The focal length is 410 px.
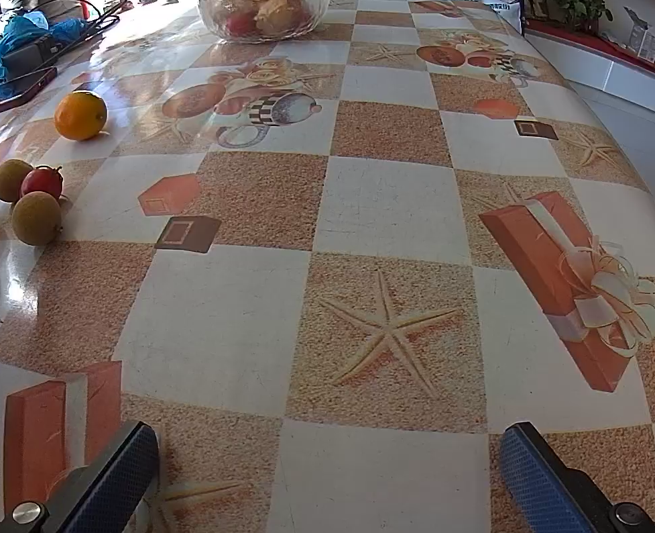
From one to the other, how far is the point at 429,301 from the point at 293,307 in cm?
4.7

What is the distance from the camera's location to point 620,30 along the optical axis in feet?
4.780

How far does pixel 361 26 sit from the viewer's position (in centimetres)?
36.4

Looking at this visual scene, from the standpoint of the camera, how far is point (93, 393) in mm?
117

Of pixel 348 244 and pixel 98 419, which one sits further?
pixel 348 244

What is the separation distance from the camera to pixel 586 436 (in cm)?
10.4

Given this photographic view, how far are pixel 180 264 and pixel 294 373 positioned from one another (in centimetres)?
6.5

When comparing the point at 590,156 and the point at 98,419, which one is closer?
the point at 98,419

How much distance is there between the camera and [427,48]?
31.9 centimetres

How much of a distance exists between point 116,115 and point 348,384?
0.241m

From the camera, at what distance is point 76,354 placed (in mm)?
126

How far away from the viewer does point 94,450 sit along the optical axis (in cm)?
10.3

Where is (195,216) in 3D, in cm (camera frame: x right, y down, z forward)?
(-5.7, -2.2, 17.1)

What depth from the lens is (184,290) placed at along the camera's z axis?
0.474ft

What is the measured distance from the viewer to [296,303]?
0.141 meters

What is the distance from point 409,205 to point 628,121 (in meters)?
1.999

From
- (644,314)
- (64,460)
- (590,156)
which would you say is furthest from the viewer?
(590,156)

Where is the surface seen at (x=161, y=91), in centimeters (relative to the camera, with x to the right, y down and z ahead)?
(-11.9, -12.9, 26.4)

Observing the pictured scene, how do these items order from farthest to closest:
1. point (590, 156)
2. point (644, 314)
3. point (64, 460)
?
1. point (590, 156)
2. point (644, 314)
3. point (64, 460)

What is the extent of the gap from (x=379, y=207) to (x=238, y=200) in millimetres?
61

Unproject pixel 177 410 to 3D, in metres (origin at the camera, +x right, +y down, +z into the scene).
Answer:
(-0.046, 0.043, 0.114)

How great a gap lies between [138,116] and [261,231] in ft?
0.494

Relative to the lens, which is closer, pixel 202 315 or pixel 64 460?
pixel 64 460
